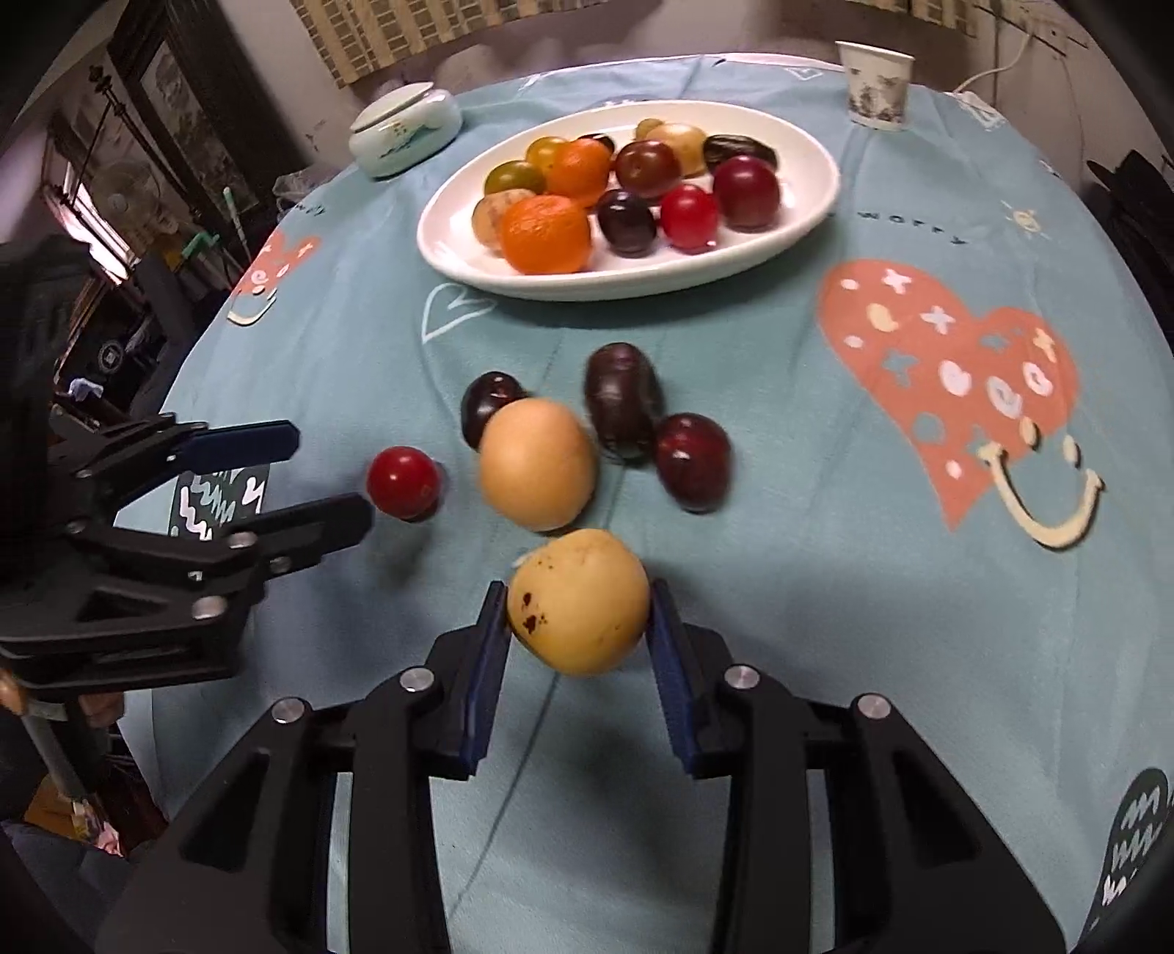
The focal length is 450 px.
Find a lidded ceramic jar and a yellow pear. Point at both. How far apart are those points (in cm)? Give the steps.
Lidded ceramic jar: at (404, 140), depth ≈ 35.0 cm
Yellow pear: at (578, 602), depth ≈ 9.5 cm
Offset across the image ≈ 42.9 cm
Depth offset = 35.0 - 9.5 = 25.5 cm
Total distance = √(offset across the image² + depth offset²) = √(42.9² + 25.5²) = 49.9 cm
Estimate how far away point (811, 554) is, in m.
0.14
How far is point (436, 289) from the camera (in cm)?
23.7
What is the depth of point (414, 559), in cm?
17.4
